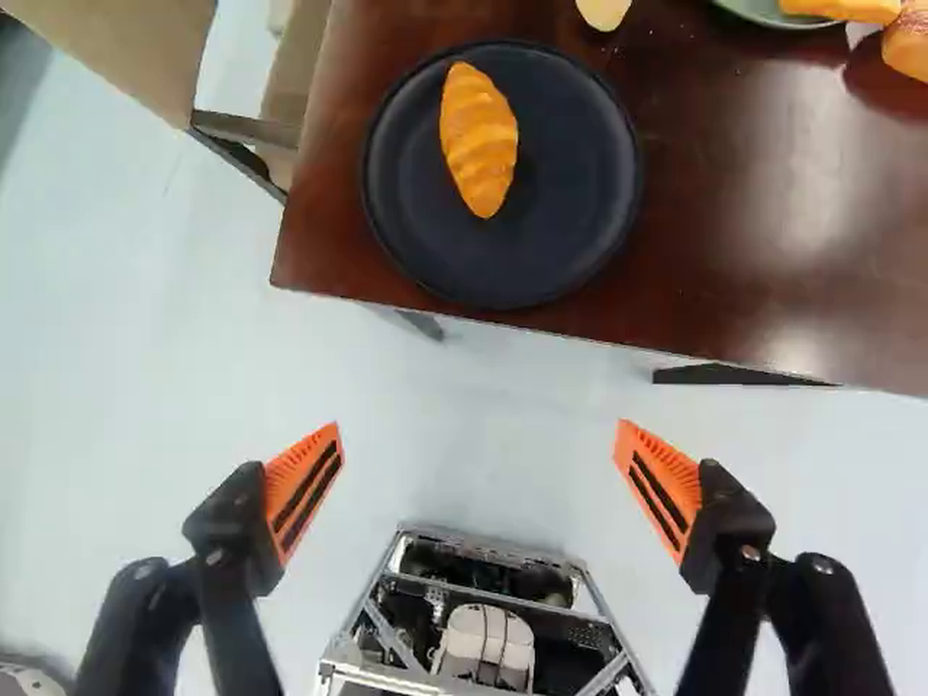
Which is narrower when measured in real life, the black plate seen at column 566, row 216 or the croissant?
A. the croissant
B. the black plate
A.

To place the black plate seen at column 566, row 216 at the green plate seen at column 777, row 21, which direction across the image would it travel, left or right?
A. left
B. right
B.

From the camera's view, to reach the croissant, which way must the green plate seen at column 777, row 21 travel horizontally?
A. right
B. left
B.

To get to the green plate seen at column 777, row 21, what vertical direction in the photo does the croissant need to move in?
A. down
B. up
B.

